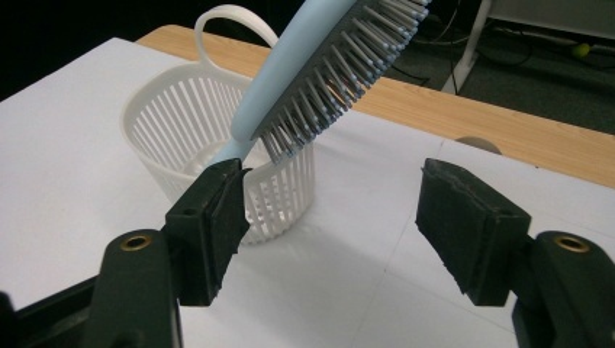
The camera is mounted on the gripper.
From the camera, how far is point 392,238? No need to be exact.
around 0.24 m

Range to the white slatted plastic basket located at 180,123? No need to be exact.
around 0.27 m

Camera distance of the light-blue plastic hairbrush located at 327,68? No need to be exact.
around 0.13 m

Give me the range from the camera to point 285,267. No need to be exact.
around 0.23 m

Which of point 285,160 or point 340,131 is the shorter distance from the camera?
point 285,160

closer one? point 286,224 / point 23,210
point 286,224

